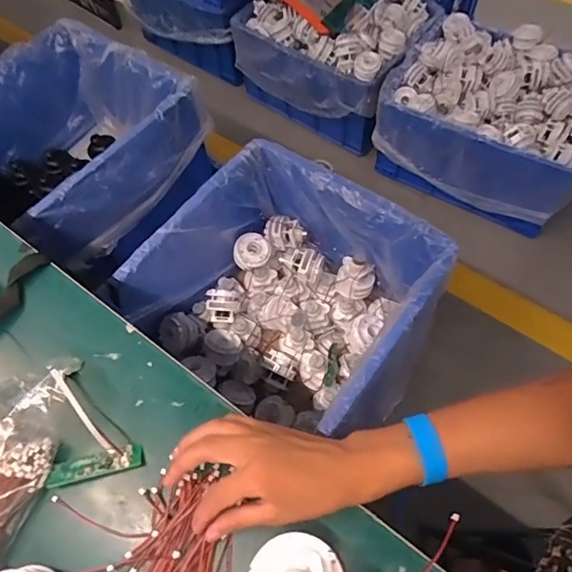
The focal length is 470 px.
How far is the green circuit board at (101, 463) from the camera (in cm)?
42.1
